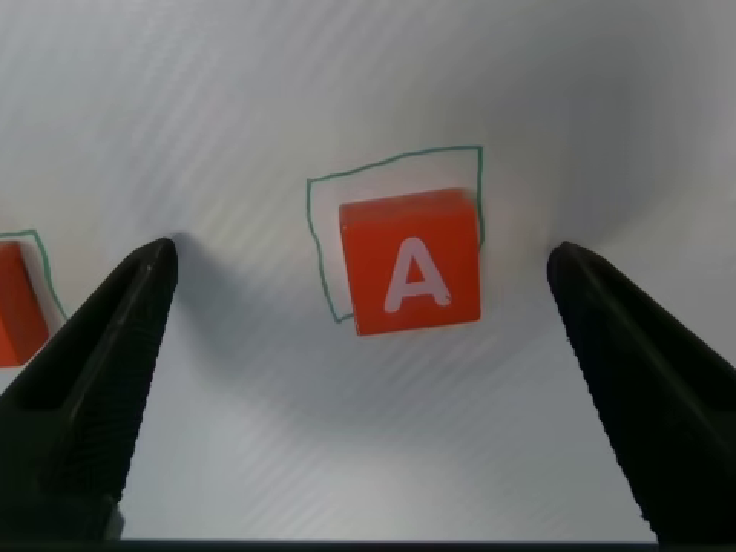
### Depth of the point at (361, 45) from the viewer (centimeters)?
10.7

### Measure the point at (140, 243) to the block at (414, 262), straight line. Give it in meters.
0.069

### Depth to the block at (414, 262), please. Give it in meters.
0.113

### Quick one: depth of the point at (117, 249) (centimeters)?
12.1

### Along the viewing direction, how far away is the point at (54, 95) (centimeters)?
10.5

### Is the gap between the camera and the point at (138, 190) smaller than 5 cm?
no

